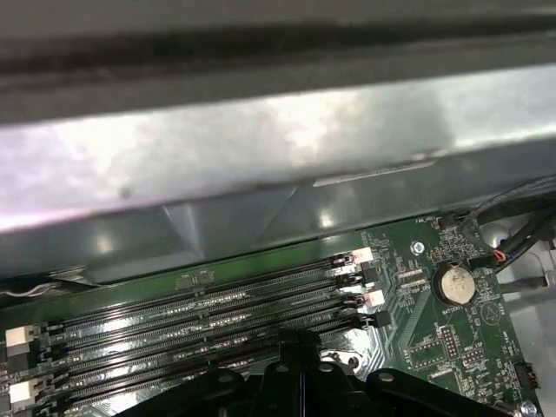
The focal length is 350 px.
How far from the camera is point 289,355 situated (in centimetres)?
12.7

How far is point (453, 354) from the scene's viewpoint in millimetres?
182

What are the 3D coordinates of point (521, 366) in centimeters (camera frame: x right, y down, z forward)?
(13.3, 8.3, 18.5)

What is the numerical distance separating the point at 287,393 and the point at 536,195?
22.7 cm

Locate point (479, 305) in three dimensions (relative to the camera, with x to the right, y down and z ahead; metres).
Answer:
(0.114, 0.052, 0.191)

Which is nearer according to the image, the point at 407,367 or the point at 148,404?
the point at 148,404

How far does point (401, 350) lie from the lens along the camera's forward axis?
0.583 ft

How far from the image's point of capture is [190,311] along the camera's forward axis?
0.162 metres

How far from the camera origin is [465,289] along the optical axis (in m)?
0.184

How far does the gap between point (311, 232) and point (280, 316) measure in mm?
45

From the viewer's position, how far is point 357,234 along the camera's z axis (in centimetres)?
18.3

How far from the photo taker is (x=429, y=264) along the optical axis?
191 millimetres

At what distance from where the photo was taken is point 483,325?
189 mm

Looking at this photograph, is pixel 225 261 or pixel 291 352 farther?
pixel 225 261

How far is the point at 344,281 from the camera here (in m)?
0.175

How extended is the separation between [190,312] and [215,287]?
0.016m

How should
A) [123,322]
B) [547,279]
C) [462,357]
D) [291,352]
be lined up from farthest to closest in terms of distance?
[547,279], [462,357], [123,322], [291,352]

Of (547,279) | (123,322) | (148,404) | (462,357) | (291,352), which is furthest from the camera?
(547,279)

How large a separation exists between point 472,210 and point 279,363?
0.150m

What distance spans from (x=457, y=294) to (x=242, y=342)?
11.6 cm

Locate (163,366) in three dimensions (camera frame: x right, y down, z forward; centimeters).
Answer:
(-5.1, 6.9, 15.6)

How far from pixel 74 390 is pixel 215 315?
66 mm

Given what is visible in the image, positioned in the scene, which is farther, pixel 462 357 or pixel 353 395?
pixel 462 357
